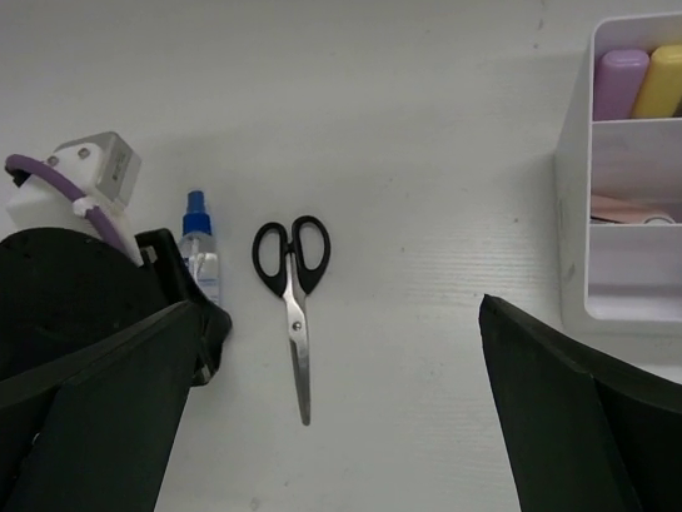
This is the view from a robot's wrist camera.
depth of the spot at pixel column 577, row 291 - 29cm
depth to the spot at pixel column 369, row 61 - 43cm
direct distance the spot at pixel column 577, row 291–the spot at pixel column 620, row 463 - 24cm
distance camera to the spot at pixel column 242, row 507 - 35cm
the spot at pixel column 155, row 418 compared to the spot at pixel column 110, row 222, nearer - The spot at pixel column 155, row 418
